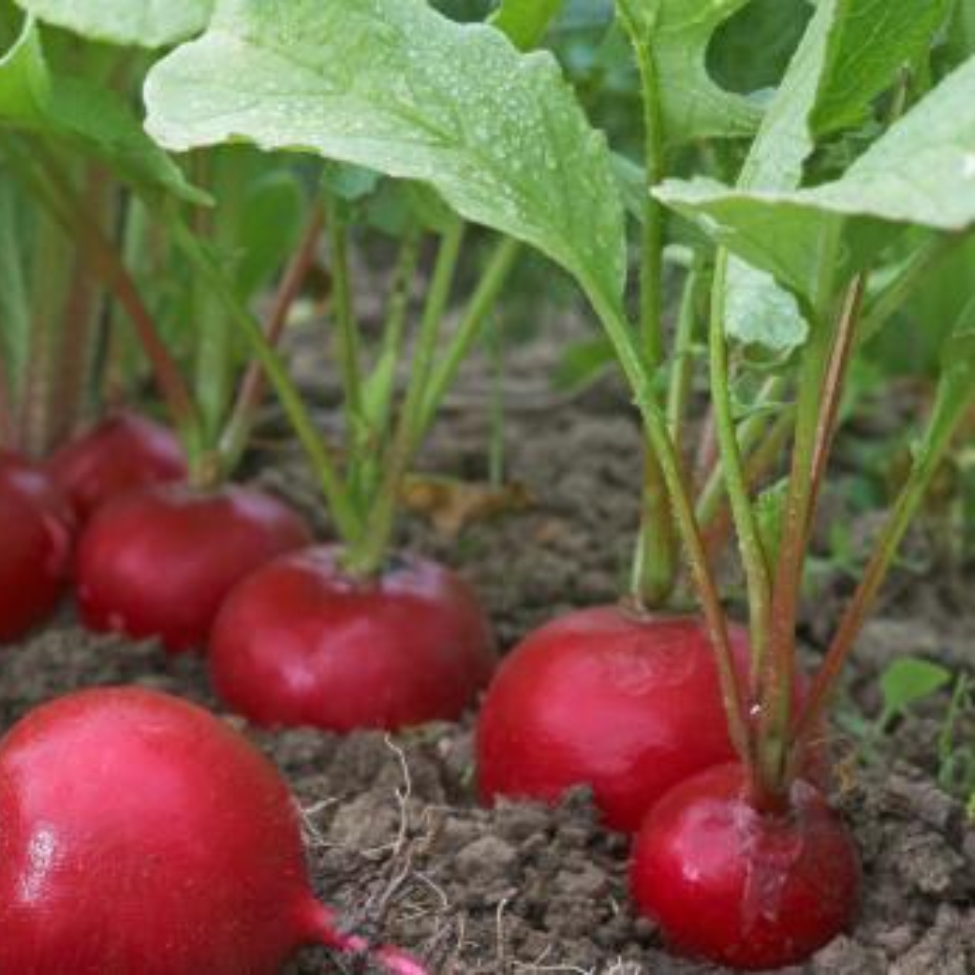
range to the red stem at pixel (805, 532): 35.4 centimetres
the red radish at pixel (349, 644) depth value: 42.1 centimetres
depth of the spot at (122, 835): 35.1 centimetres
more distant: the spot at (195, 549) or the spot at (608, 754): The spot at (195, 549)
distance from the red stem at pixel (805, 532) to the spot at (608, 754): 4.3 centimetres
depth reading for the spot at (605, 453): 53.8 centimetres
real distance the red radish at pixel (349, 644) to the spot at (195, 549): 3.7 centimetres
